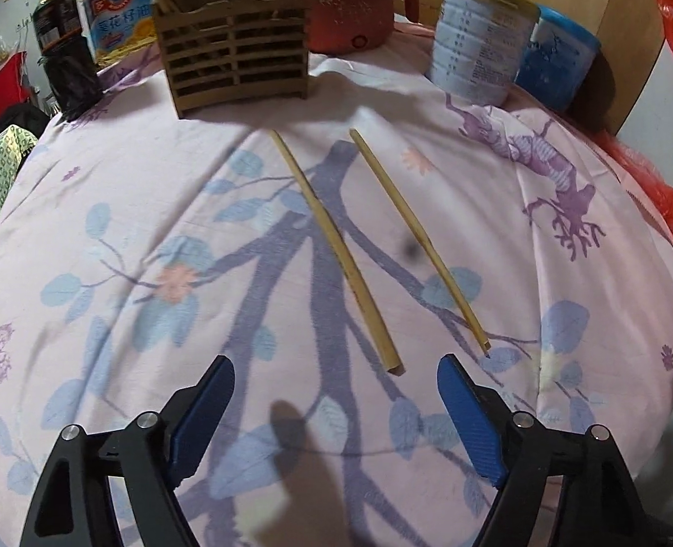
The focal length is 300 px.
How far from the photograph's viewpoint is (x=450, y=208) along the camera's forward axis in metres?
0.20

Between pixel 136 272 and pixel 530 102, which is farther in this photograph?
pixel 530 102

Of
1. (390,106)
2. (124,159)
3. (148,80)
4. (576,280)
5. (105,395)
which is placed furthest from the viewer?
(148,80)

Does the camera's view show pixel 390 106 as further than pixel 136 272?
Yes

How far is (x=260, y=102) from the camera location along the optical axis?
26.9cm

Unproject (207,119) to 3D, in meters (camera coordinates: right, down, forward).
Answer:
(-0.127, -0.153, 0.250)

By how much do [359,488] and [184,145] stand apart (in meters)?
0.29

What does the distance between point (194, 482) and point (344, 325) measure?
0.11 metres

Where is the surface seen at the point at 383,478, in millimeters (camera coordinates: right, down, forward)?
(22, 96, 116)

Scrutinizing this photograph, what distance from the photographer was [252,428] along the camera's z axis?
125 millimetres

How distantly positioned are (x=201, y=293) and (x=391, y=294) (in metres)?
0.11

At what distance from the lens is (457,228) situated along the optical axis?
0.644ft

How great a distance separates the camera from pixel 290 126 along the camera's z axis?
0.808 ft

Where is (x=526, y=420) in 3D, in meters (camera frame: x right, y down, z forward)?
(0.057, 0.043, 0.068)

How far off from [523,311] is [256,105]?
299 mm

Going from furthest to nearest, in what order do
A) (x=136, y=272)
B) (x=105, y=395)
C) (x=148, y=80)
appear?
(x=148, y=80), (x=136, y=272), (x=105, y=395)

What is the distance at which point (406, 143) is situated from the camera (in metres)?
0.23

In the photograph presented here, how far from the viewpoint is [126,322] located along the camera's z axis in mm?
144

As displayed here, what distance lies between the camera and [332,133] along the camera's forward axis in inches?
9.61

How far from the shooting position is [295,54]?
23.4cm

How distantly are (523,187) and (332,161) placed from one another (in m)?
0.18

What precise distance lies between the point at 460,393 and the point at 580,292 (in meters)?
0.17

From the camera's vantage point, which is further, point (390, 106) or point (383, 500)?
point (390, 106)
